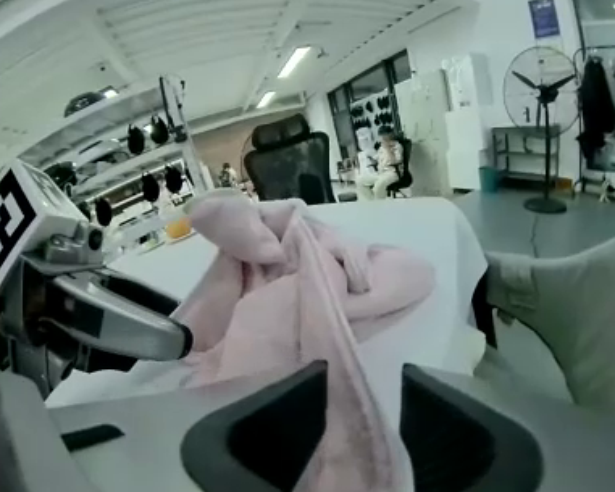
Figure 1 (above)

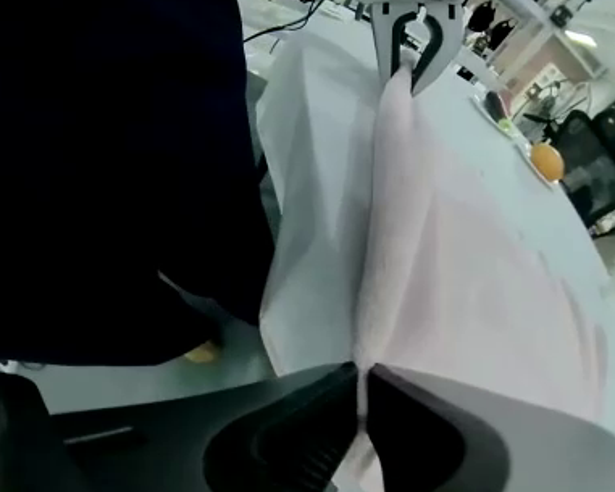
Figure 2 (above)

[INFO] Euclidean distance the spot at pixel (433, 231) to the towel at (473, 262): 47 mm
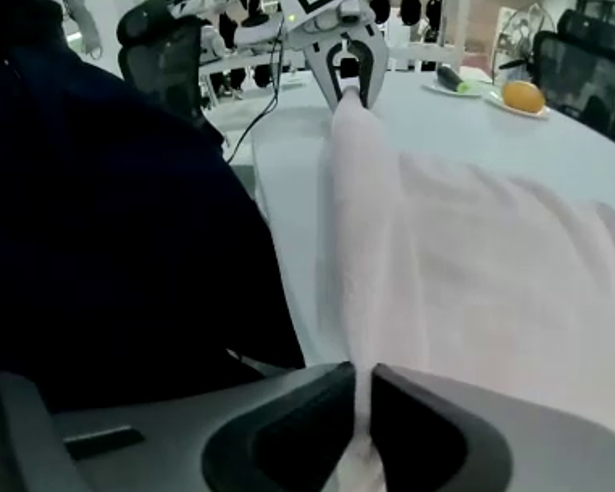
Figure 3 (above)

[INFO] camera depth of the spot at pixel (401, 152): 273 mm
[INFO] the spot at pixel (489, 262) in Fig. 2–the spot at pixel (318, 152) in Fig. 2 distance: 182 mm
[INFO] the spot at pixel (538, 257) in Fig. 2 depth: 217 mm
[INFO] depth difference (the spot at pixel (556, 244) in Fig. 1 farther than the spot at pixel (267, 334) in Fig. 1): 972 mm
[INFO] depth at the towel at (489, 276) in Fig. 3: 141 mm
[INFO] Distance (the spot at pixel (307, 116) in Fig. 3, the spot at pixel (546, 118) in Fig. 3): 490 mm
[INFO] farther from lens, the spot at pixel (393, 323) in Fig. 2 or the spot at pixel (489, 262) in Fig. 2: the spot at pixel (489, 262) in Fig. 2
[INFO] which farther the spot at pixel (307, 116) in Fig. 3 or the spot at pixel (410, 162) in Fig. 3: the spot at pixel (307, 116) in Fig. 3
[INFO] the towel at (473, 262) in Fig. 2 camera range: 178 mm
